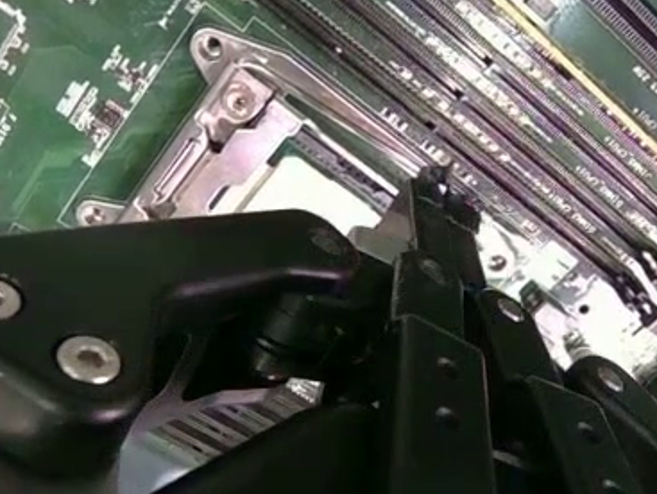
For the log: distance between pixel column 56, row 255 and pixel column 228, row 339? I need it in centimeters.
Around 3.2 centimetres.
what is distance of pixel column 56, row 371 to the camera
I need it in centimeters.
Around 7.1 centimetres.
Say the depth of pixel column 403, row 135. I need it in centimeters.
Around 17.7 centimetres.
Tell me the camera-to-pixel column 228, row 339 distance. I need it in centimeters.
Around 10.9 centimetres.
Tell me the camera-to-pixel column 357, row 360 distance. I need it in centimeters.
Around 11.2 centimetres.
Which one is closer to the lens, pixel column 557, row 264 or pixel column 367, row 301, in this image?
Pixel column 367, row 301.
